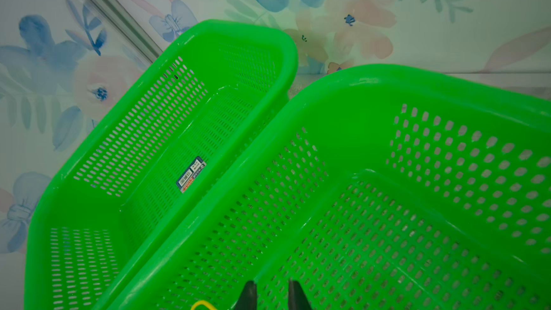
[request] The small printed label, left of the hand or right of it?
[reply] The answer is left.
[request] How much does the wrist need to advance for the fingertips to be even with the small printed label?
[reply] Close to 248mm.
